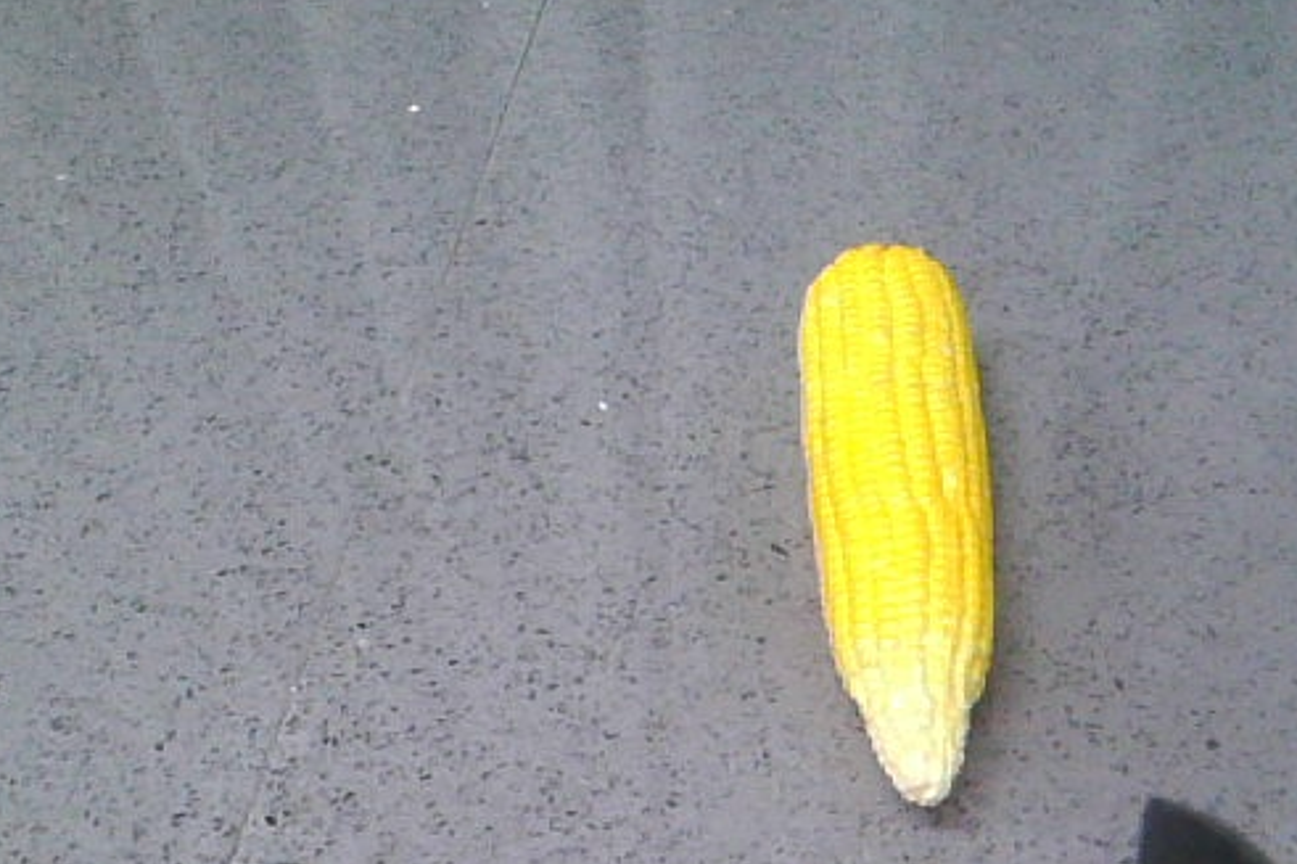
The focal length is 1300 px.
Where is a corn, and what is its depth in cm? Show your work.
Pixel: (896, 437)
Edges: (815, 532), (992, 517)
Size in pixels = sqrt((992 - 815)**2 + (532 - 517)**2) = 178 px
True size ~ 4.5 cm
Distance = focal length * true size / size in pixels = 1300 * 4.5 / 178 = 32.9 cm
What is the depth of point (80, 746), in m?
0.33
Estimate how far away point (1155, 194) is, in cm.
48.8
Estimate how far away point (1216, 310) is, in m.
0.45
